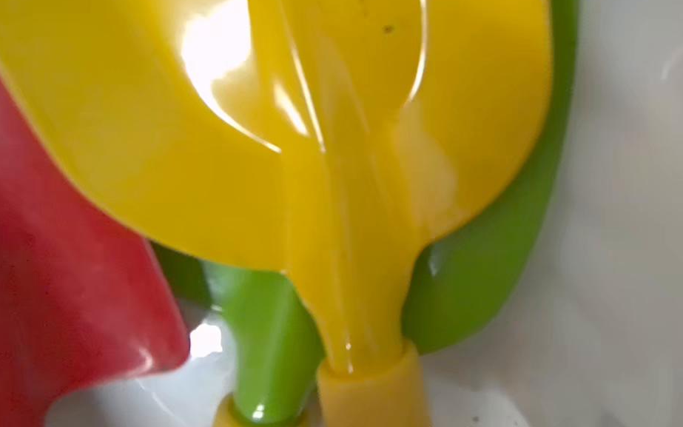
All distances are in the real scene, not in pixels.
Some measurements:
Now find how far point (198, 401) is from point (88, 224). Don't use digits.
forty-one millimetres
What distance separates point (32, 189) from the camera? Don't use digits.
eighty-two millimetres
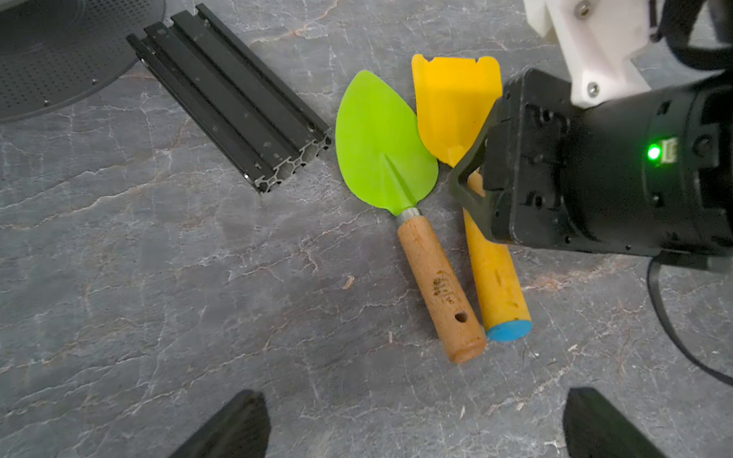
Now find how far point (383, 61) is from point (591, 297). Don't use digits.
two hundred thirty-one millimetres
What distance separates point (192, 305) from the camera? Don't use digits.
two hundred seventeen millimetres
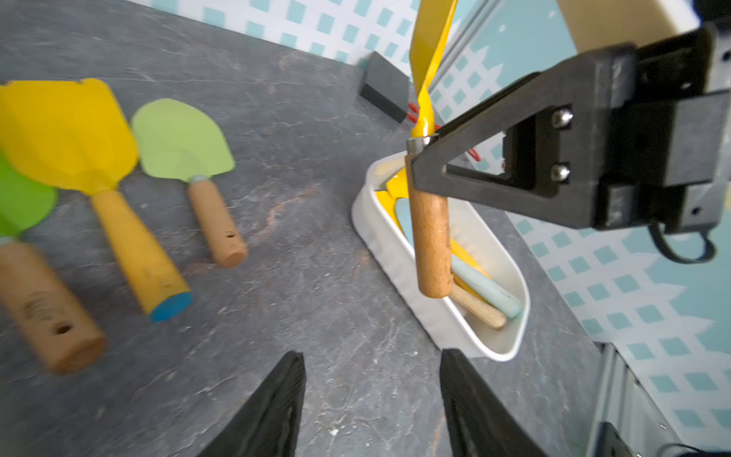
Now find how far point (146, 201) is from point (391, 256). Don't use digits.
two hundred twenty-seven millimetres
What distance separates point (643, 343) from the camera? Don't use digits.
five hundred four millimetres
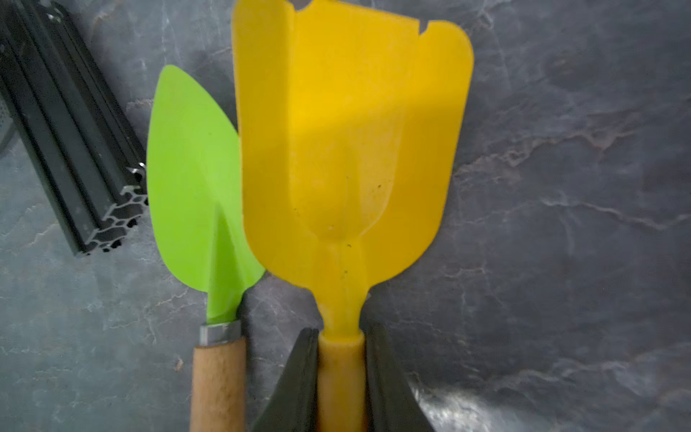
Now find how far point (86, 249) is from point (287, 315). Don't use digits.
one hundred twenty-six millimetres
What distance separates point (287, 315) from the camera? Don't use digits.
one hundred fifteen millimetres
